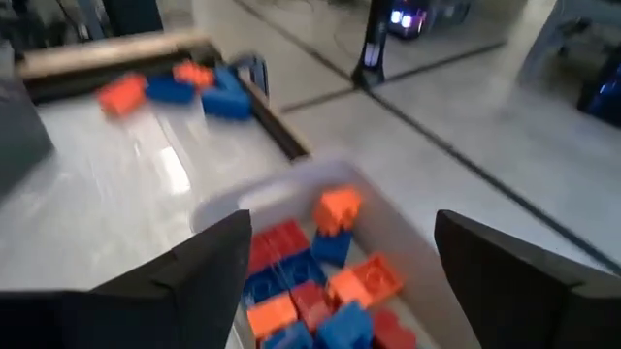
Looking from the bottom of the picture upward, is the small blue block at pixel [331, 246] seen earlier than the orange block at pixel [273, 314]?
[a] no [b] yes
[a]
Which of the orange block at pixel [273, 314] or the small blue block at pixel [331, 246] has the larger y coordinate if y increases downward in the image?
[a] the small blue block [b] the orange block
[b]
